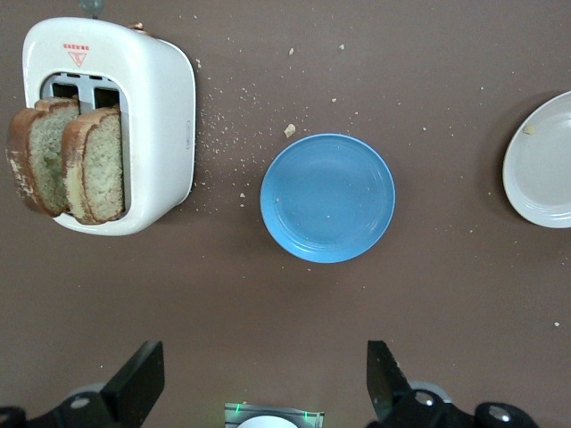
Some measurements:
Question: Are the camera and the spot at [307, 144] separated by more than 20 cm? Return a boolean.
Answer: true

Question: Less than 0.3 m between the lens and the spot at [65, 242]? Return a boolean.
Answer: false

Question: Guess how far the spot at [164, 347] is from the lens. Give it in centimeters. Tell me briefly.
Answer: The depth of the spot at [164, 347] is 62.8 cm.

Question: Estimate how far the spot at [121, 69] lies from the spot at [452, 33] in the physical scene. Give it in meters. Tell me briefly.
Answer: The real-world distance between the spot at [452, 33] and the spot at [121, 69] is approximately 0.409 m.

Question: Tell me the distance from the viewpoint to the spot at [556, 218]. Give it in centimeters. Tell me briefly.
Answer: The camera sees the spot at [556, 218] at a depth of 51.2 cm.

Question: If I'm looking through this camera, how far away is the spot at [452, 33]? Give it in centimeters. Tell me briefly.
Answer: Along the camera's viewing axis, the spot at [452, 33] is 45.2 cm out.

